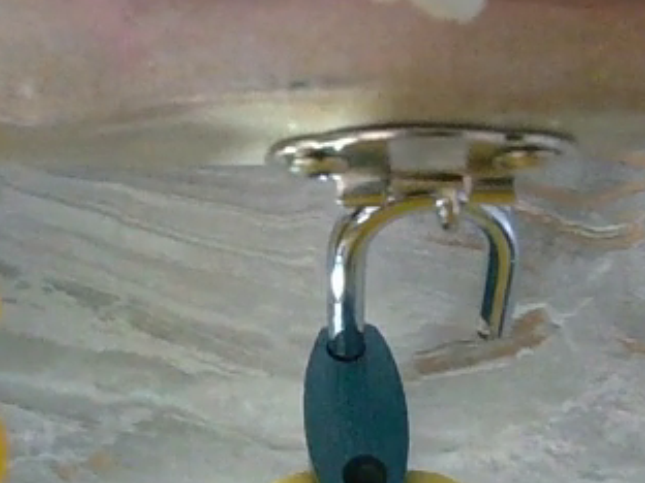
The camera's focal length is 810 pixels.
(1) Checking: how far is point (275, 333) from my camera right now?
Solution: Estimated at 14.5 cm.
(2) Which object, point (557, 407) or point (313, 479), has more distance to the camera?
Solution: I'd go with point (557, 407).
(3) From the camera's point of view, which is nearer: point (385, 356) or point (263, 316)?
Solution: Point (385, 356), by the look of it.
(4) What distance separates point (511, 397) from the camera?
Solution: 13.6 cm.
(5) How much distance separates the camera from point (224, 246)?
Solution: 14.5 cm, roughly.
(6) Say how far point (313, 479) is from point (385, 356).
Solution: That's roughly 1.6 cm.
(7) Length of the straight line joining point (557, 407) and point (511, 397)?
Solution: That's roughly 0.8 cm.
